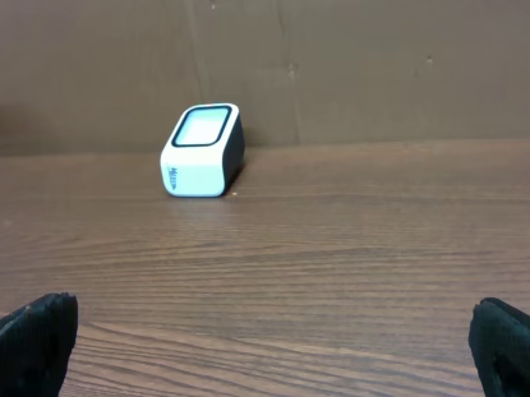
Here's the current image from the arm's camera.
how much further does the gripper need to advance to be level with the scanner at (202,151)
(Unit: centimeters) 41.4 cm
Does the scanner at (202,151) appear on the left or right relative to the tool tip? Left
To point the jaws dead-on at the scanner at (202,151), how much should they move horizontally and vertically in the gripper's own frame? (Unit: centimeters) Left: 9.5 cm, down: 13.1 cm
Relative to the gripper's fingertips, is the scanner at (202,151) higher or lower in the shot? Higher
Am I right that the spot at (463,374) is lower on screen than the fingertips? Yes
